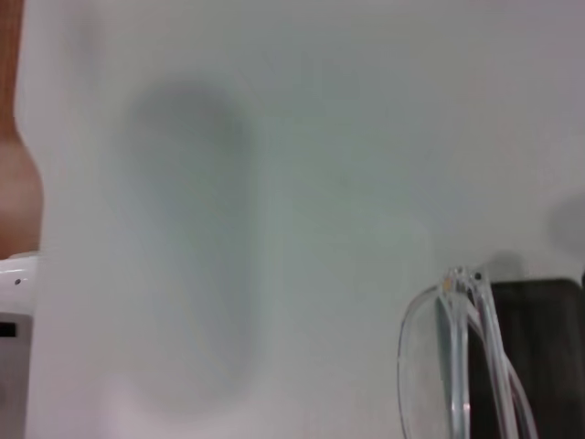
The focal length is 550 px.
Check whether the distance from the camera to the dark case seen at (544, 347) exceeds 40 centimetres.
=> no
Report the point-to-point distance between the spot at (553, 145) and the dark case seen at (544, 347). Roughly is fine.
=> 10 centimetres
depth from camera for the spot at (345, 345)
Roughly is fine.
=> 28 centimetres
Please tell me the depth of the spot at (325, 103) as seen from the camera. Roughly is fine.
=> 30 centimetres
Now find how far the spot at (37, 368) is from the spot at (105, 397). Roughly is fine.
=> 4 centimetres
